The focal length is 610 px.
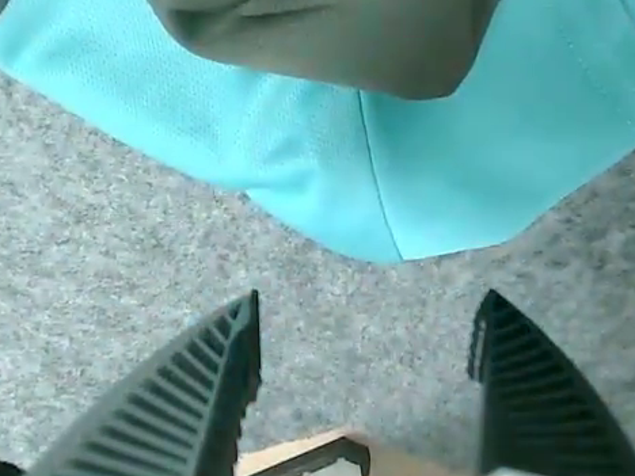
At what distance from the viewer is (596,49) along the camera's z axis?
177 millimetres

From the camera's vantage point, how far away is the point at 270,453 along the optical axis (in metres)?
0.25

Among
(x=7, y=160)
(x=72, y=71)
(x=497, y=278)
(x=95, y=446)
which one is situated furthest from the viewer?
(x=497, y=278)

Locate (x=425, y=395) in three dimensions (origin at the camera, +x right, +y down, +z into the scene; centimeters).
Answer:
(4.1, 5.9, 23.4)

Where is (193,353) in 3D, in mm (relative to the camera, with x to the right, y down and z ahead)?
(-22, 20, 107)

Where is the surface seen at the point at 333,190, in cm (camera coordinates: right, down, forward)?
(0.4, -1.3, 17.2)

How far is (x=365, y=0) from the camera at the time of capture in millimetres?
135

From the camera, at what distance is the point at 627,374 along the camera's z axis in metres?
0.24

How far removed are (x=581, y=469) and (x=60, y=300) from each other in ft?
0.59

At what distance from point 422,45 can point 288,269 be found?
9.8cm

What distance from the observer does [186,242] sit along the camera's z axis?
0.676 feet

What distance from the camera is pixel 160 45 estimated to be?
165 mm

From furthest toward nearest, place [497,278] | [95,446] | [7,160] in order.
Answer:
[497,278]
[7,160]
[95,446]

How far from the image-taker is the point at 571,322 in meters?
0.23

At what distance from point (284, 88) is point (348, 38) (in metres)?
0.03

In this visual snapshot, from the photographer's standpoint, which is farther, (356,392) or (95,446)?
(356,392)

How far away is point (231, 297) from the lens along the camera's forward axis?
0.22 m

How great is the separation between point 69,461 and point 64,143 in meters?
0.13

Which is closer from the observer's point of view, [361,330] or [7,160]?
[7,160]

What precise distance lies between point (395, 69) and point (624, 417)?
0.616ft

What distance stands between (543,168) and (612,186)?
0.03m

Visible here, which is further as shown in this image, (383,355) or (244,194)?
(383,355)

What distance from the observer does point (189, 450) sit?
0.09 metres
